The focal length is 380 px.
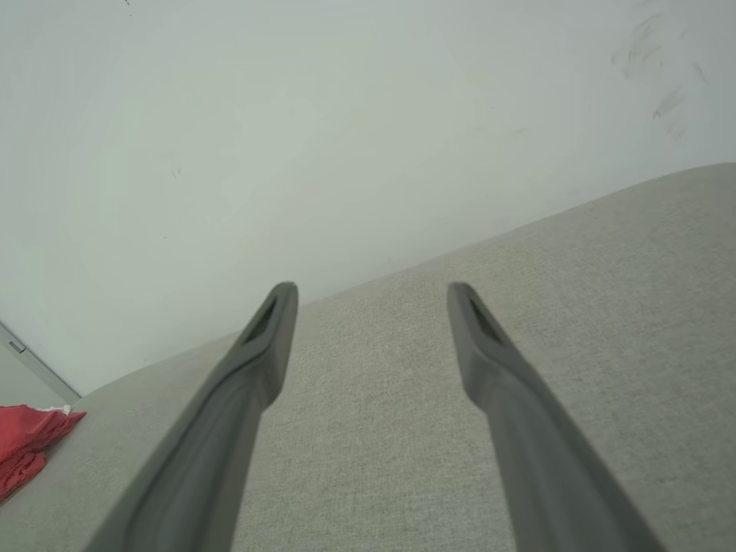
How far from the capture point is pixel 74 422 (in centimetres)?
55.4

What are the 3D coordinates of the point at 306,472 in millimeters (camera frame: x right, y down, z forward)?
(-46, 146, 277)

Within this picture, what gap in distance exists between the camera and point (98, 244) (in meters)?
0.736

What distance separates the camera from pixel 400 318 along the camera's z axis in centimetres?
39.1

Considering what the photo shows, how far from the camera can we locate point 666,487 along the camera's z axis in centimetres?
17.4

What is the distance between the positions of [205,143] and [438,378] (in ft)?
1.822

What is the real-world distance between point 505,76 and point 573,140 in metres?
0.145

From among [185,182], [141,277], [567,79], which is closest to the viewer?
[567,79]

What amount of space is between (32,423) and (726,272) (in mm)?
782

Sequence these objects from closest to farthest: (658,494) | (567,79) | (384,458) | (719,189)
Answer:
(658,494), (384,458), (719,189), (567,79)

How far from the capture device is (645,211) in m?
0.373

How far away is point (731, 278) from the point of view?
25.8cm

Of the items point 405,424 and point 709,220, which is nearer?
point 405,424

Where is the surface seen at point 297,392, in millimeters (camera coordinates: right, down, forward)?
(-68, 113, 360)

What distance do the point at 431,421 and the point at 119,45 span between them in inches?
27.65

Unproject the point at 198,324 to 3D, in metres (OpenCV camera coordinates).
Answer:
(-0.367, 0.106, 0.807)

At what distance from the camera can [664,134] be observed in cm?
54.9

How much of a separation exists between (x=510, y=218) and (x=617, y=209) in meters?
0.236

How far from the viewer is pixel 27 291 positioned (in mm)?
814

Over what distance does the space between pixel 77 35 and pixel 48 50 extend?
2.52 inches

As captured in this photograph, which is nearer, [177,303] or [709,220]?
[709,220]

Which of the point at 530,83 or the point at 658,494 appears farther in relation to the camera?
the point at 530,83

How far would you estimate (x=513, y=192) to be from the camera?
61.1 centimetres
